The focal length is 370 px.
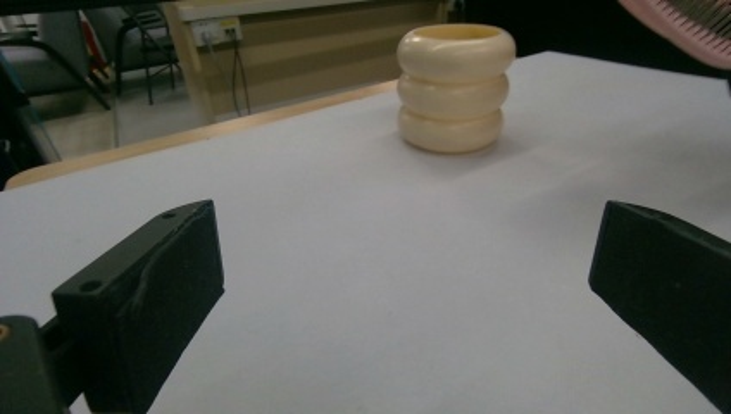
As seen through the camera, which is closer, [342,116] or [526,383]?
[526,383]

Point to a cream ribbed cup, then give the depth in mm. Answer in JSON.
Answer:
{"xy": [457, 88], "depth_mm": 312}

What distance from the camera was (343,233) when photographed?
0.853 feet

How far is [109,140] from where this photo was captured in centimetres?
224.9

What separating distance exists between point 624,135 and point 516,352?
301mm

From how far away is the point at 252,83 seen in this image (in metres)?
1.529

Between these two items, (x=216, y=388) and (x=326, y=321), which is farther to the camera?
(x=326, y=321)

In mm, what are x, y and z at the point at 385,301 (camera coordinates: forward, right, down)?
(207, 12, 53)

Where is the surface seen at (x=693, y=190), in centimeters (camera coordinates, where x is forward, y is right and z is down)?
(28.0, 25.0, -1.2)

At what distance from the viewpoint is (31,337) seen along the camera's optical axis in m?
0.052

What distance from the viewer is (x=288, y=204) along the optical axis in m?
0.295

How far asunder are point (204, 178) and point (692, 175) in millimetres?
411

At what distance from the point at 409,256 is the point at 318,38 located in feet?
5.090

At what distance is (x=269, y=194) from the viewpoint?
1.016 ft

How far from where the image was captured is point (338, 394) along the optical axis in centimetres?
16.4

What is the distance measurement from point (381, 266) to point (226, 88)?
1472 mm

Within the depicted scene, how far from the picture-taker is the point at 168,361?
69 millimetres

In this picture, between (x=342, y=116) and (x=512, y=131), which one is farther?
(x=342, y=116)
